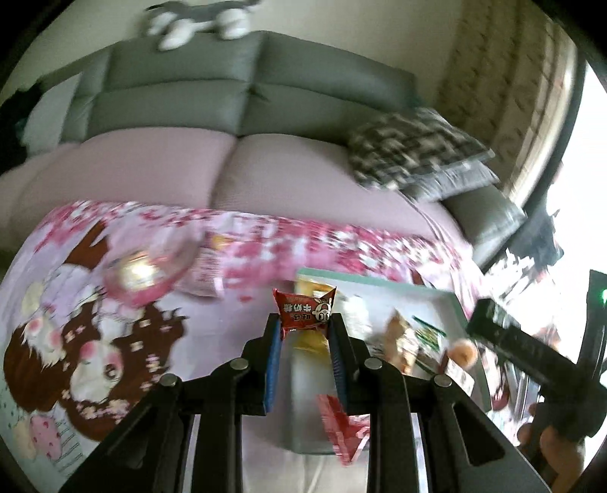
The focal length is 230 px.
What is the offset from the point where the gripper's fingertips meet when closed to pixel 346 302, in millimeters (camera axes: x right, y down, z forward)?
(47, 9, 110)

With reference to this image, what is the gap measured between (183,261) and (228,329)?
0.406 ft

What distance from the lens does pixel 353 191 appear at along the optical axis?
56.0cm

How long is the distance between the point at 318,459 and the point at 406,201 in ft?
2.082

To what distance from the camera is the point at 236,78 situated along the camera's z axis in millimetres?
723

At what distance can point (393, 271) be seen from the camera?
0.401 meters

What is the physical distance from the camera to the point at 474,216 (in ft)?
2.000

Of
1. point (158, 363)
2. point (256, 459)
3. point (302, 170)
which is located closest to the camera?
point (256, 459)

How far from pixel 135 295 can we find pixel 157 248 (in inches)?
3.34

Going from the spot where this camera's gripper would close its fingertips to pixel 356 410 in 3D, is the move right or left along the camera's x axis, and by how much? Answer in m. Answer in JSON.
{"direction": "right", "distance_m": 0.018}

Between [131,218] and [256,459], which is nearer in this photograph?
[256,459]

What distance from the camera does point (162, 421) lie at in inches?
1.86

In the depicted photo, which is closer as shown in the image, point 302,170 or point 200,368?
point 200,368

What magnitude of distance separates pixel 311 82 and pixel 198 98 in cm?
46.9

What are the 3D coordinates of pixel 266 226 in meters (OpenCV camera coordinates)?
(-0.065, -0.061, 0.406)

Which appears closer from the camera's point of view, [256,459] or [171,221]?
[256,459]

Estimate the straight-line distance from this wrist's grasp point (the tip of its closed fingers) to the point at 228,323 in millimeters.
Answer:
164

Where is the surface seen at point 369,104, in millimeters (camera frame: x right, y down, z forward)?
(307, -724, 866)

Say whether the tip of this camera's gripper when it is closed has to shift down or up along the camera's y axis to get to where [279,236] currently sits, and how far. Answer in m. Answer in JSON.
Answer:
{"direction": "up", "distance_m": 0.076}

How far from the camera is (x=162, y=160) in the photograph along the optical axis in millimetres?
509

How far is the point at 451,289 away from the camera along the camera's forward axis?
0.411 m

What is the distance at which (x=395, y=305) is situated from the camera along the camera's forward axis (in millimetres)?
343

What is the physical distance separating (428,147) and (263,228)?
497 millimetres

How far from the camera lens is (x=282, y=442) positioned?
0.181m

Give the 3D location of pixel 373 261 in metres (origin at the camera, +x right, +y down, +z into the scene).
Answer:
(0.127, 0.000, 0.404)

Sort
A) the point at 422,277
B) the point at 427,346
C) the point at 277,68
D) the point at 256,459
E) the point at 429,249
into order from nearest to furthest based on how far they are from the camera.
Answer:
1. the point at 256,459
2. the point at 427,346
3. the point at 422,277
4. the point at 429,249
5. the point at 277,68

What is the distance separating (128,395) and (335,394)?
0.231 meters
